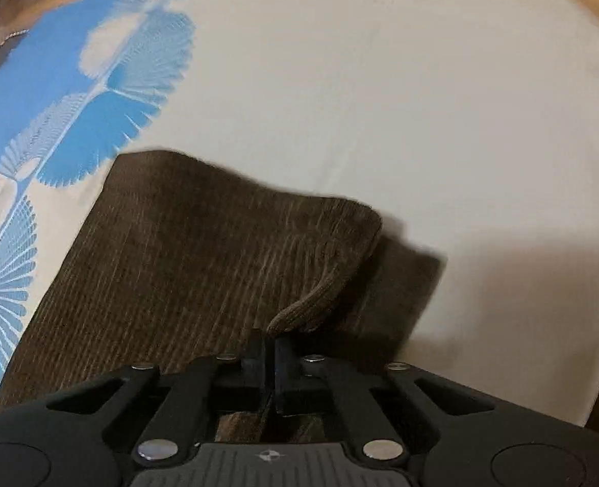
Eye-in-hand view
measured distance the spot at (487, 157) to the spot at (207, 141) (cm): 21.3
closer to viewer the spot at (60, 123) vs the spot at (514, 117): spot at (514, 117)
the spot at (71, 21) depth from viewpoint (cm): 55.8
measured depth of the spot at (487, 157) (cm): 21.8
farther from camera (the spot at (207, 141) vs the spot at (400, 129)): spot at (207, 141)
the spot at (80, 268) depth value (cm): 21.4
